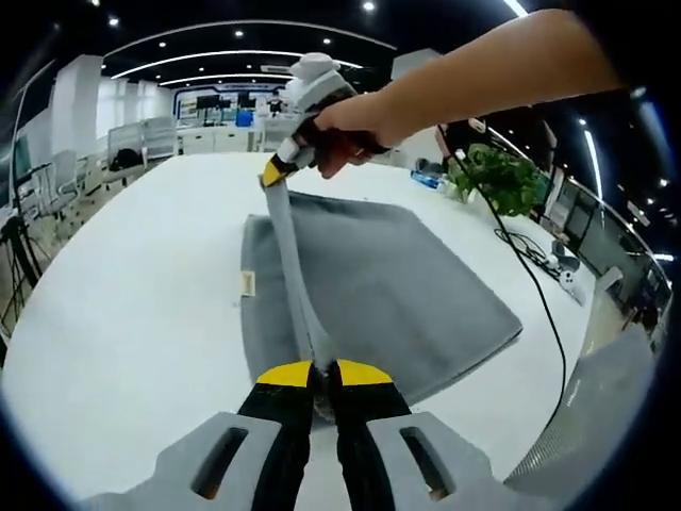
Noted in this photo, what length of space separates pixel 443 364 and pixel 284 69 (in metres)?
6.981

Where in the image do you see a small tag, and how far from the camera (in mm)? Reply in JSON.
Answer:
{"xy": [248, 283], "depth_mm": 247}

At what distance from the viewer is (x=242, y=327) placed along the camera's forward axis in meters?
0.197

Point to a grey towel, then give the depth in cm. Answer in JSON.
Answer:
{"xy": [410, 287], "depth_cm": 29.3}

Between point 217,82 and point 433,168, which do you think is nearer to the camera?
point 433,168

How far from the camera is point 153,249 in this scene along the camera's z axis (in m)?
0.256

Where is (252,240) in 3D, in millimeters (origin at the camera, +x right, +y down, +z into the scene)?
(-121, -29, 321)

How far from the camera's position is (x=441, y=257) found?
15.00 inches

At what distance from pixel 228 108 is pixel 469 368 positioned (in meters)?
6.559

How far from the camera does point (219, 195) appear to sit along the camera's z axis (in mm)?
446

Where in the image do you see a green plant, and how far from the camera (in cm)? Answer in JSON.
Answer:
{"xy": [500, 176], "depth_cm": 59.3}

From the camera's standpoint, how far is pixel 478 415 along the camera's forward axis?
14.6 centimetres

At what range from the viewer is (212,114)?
4332 mm

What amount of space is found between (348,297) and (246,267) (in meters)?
0.131

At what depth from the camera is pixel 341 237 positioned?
368 millimetres

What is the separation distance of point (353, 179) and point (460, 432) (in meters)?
0.741

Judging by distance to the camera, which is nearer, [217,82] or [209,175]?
[209,175]

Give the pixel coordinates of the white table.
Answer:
[128, 309]

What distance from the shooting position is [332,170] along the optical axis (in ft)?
0.928

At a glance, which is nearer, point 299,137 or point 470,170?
point 299,137

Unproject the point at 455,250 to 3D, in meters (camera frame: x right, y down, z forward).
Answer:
(0.258, -0.019, 0.428)

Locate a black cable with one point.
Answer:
(534, 279)
